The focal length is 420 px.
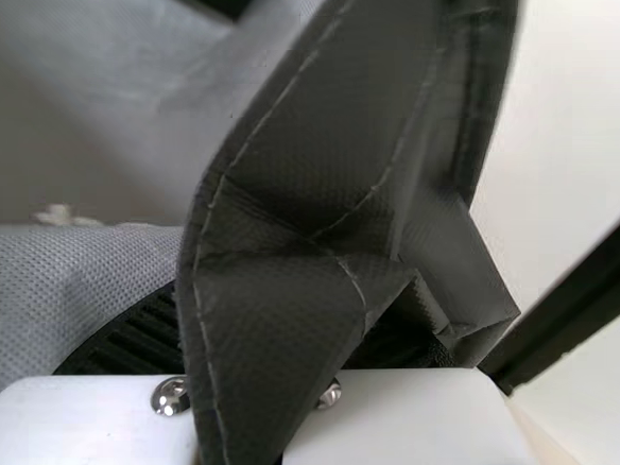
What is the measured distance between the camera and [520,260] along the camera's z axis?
325 millimetres

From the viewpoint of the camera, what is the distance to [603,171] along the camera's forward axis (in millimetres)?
254

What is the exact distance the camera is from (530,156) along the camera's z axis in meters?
0.28

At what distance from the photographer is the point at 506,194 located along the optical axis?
310 millimetres

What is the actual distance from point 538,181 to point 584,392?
178 millimetres

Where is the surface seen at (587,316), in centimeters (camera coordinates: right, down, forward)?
(20.0, 6.1, 30.1)

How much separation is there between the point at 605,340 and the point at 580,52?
19.8cm

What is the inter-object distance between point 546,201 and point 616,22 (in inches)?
4.40

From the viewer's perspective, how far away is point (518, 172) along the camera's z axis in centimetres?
29.6

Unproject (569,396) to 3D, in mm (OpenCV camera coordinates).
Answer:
(214, 135, 344)

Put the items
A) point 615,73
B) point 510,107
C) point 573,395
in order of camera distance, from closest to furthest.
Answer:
point 615,73, point 510,107, point 573,395

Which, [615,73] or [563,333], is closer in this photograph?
[615,73]

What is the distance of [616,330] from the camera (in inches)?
11.39

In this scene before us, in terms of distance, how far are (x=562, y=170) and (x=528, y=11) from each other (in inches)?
3.93

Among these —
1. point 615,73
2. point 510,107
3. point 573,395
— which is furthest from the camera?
point 573,395

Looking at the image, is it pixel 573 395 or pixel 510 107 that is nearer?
pixel 510 107

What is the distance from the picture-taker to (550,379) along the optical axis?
35.1cm

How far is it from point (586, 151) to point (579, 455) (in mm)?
273

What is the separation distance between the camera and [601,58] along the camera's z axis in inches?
9.11

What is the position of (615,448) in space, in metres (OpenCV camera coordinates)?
(0.242, 0.171, 0.331)

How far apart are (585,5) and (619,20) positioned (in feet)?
0.06

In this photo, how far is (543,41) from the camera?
0.25m

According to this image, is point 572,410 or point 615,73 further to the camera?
point 572,410
